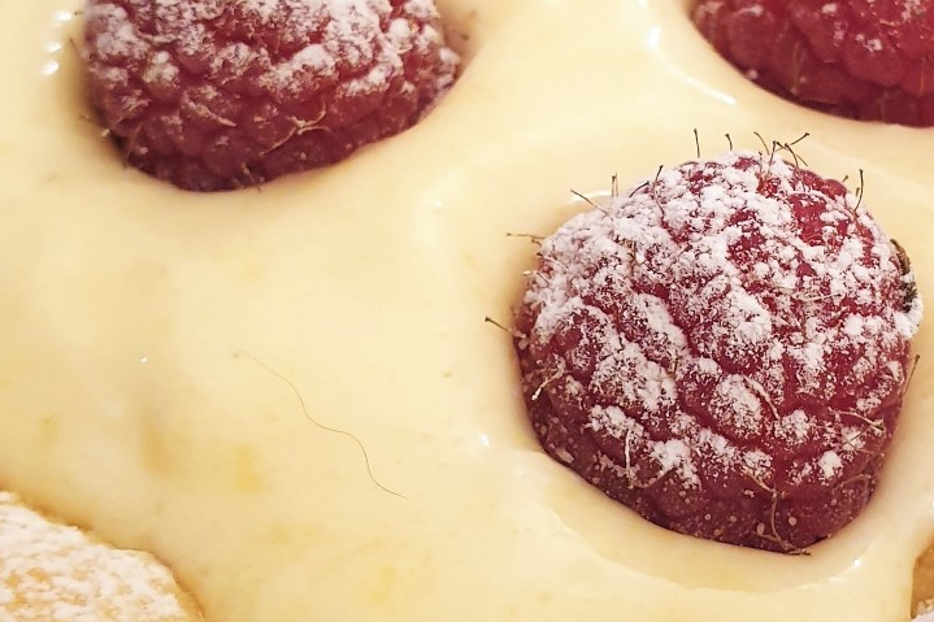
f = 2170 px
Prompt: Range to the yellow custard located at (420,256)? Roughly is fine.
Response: Its depth is about 12 centimetres.

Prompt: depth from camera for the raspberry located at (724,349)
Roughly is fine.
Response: Close to 11 centimetres.

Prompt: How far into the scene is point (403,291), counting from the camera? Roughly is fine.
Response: Somewhere near 12 centimetres.

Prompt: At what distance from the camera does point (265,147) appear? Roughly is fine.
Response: 12 centimetres from the camera.

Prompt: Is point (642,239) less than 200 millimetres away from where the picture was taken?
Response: yes

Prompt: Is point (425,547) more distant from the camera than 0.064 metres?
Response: yes

